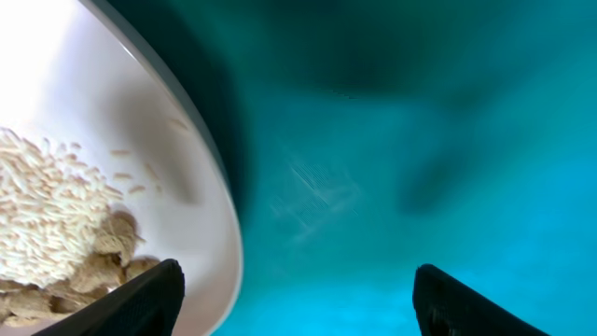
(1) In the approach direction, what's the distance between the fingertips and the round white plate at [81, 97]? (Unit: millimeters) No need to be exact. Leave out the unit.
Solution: 15
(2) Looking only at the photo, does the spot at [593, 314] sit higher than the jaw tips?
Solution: no
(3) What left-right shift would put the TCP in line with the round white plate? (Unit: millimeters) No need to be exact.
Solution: left 61
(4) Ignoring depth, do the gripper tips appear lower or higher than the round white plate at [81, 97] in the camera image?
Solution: lower
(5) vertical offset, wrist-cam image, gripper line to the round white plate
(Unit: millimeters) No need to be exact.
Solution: up 53
